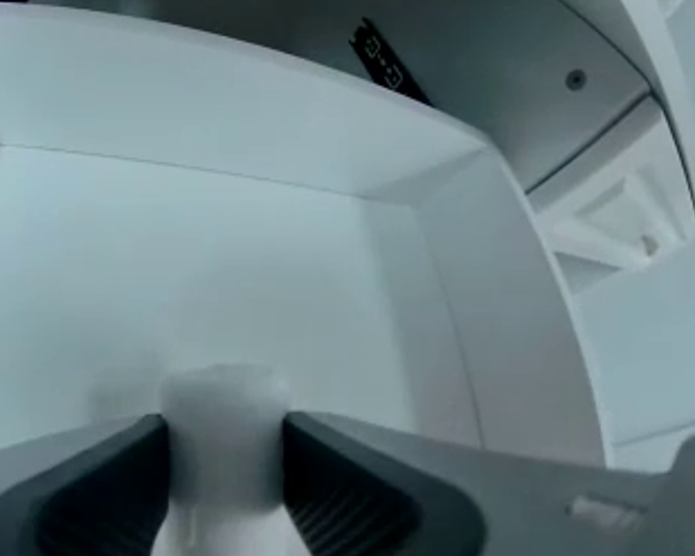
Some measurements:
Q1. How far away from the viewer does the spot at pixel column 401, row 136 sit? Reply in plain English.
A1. About 8 inches from the camera.

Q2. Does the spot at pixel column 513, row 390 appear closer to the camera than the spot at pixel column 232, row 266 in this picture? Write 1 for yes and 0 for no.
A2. 0

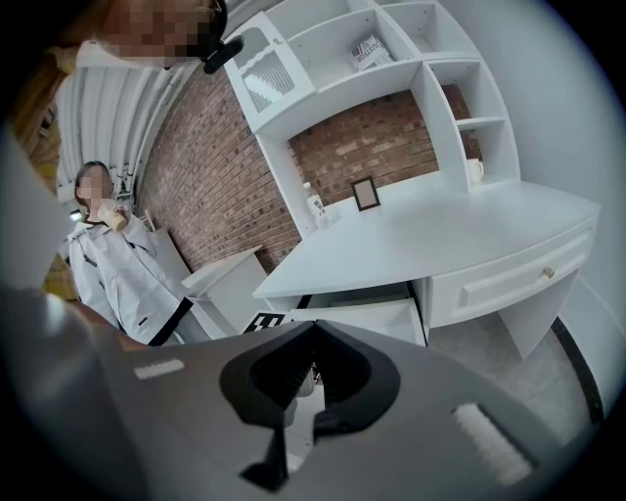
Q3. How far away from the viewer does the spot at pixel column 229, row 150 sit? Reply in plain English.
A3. About 33 inches from the camera.

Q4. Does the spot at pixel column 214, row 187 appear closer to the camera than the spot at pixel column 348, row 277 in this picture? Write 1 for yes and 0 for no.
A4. 0

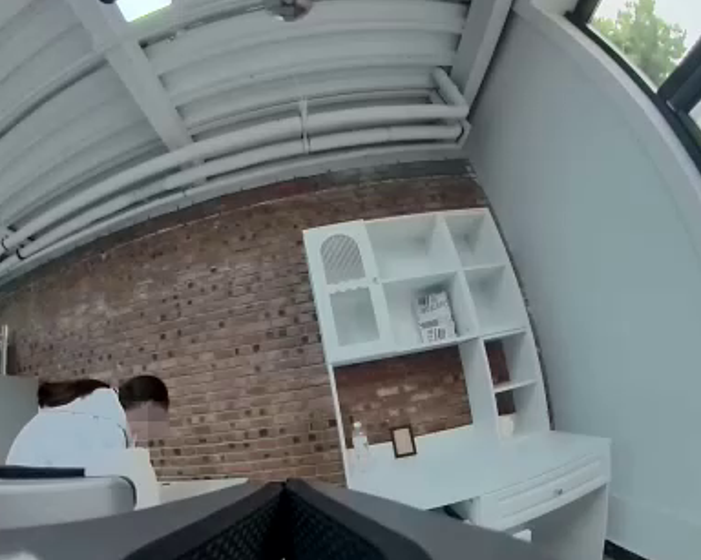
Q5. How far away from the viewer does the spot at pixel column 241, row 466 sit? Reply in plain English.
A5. About 45 inches from the camera.

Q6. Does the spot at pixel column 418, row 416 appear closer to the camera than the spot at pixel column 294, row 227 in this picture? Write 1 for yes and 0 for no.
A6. 1

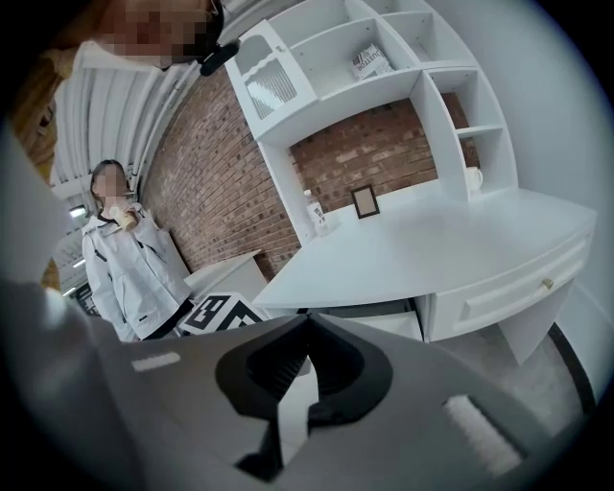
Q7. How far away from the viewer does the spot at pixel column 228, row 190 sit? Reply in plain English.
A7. About 40 inches from the camera.

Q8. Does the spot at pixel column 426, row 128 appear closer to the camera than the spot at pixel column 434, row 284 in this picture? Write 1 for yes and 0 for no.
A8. 0

